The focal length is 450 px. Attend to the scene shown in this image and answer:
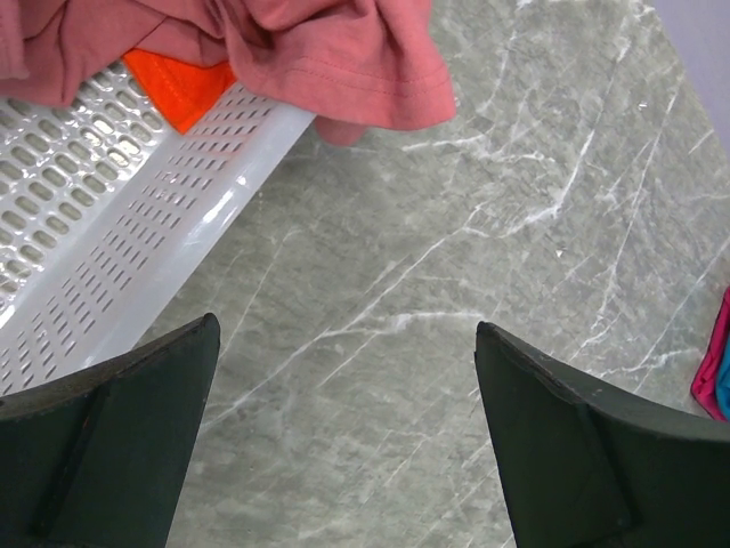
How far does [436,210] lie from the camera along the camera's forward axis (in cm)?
35.4

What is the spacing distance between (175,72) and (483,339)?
0.223 m

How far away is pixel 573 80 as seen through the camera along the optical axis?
419 mm

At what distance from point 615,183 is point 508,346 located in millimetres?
425

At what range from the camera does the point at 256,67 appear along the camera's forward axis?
200 mm

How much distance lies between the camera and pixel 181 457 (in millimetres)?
121

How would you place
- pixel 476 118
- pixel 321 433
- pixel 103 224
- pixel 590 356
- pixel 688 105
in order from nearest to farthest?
pixel 103 224 → pixel 321 433 → pixel 476 118 → pixel 590 356 → pixel 688 105

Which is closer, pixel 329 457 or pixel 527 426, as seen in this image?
pixel 527 426

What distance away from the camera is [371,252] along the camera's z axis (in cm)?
32.9

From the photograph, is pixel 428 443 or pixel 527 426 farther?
pixel 428 443

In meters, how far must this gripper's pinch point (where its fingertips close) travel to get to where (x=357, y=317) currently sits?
0.179

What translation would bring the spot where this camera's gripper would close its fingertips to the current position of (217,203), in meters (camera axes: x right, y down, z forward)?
(-0.052, -0.046, 0.026)

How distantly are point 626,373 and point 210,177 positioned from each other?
1.624 ft

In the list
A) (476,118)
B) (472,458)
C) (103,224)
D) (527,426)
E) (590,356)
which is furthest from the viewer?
(590,356)

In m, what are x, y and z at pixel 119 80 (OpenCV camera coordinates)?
(-0.133, -0.107, 0.240)

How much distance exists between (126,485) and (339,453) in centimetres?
25.3

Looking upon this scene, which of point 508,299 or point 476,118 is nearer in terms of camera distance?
point 476,118

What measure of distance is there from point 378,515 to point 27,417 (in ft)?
1.094

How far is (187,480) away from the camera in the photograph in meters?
0.279

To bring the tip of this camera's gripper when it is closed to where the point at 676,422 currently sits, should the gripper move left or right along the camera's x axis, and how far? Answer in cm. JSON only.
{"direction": "right", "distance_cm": 5.4}

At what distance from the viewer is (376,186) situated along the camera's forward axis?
12.89 inches

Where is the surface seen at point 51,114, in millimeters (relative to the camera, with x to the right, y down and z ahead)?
(-161, -84, 228)

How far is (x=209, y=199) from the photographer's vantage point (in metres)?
0.177

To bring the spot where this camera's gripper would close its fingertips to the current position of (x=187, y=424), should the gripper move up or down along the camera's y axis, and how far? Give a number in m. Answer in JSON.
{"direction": "down", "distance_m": 0.024}

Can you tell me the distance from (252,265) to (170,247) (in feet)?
0.383

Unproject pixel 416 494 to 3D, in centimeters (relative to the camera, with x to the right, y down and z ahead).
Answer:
(4.4, 18.0, 36.6)

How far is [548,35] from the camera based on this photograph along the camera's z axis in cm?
39.9
